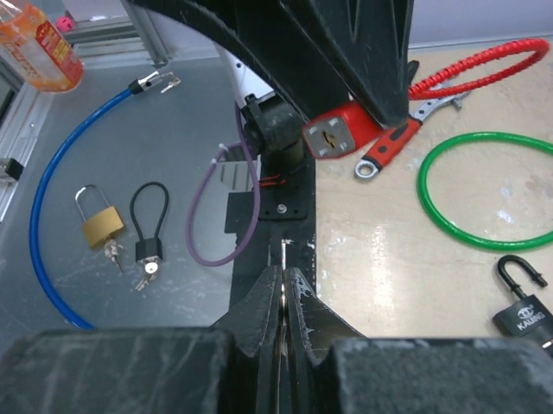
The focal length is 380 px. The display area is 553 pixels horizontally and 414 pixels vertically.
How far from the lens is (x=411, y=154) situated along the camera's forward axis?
0.547 metres

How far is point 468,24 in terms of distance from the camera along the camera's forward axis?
664 millimetres

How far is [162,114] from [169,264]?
0.285 meters

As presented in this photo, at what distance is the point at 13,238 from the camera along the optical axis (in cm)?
59.1

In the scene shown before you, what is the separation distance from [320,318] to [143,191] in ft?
1.798

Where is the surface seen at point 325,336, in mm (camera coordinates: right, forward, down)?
(10, 78, 27)

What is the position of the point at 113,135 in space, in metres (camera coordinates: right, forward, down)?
(-0.282, 0.659, -0.123)

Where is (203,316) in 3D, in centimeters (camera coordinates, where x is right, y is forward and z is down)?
(-9.2, 47.8, 14.0)

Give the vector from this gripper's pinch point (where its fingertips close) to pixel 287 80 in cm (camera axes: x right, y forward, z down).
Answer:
(0.2, 2.2, -8.5)

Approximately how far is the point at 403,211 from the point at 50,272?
51.0cm

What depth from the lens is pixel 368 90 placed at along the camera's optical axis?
0.454 ft

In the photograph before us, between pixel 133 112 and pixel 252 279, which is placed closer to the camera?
pixel 252 279

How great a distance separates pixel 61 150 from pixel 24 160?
0.253 feet

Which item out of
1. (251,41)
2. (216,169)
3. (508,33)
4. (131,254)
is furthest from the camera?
(508,33)

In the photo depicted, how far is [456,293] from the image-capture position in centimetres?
44.3

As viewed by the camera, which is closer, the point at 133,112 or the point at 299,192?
the point at 299,192

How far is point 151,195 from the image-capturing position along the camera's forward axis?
0.583 metres

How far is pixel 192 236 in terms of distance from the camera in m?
0.538

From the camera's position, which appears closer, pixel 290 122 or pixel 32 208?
pixel 290 122

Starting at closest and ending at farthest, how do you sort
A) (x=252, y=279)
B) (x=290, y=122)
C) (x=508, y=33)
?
(x=290, y=122) < (x=252, y=279) < (x=508, y=33)

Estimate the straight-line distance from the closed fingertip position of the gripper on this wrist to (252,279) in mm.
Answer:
351

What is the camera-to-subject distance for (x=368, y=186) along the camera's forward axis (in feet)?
1.751

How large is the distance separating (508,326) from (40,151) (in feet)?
2.491

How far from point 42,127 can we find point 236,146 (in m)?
0.383

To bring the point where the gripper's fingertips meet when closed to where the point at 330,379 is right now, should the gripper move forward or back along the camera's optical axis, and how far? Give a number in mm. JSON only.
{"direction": "back", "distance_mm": 113}

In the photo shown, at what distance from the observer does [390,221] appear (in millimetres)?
503

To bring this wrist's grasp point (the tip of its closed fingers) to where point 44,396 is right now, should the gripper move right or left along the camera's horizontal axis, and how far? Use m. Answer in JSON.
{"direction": "left", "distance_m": 0.022}
